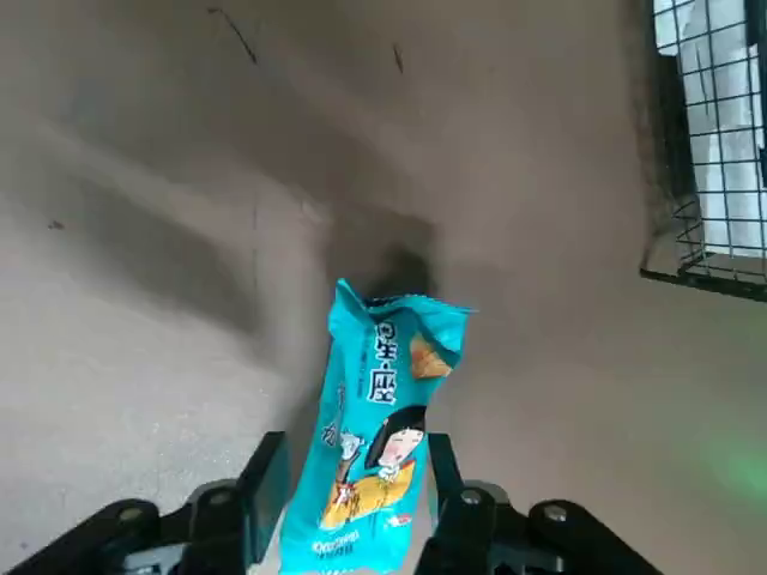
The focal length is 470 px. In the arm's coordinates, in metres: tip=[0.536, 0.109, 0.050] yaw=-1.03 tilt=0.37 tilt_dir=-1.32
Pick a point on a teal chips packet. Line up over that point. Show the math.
Teal chips packet: at (373, 419)
Where the gripper would land: (355, 445)
Error right in the image ≈ 0.006 m
Error up in the image ≈ 0.008 m
Image right, in the arm's axes = (cos(yaw), sin(yaw)) = (cos(-1.03), sin(-1.03)) = (0.515, -0.857)
Image up, in the arm's axes = (-sin(yaw), cos(yaw)) = (0.857, 0.515)
Move = error right · image right + error up · image up = 0.006 · (0.515, -0.857) + 0.008 · (0.857, 0.515) = (0.010, -0.001) m
Goal = tip + move = (0.536, 0.109) + (0.010, -0.001) = (0.546, 0.108) m
Length of the move = √(0.010² + (-0.001)²) = 0.010 m
Lined up before the move (within 0.02 m)? 0.010 < 0.02, so yes
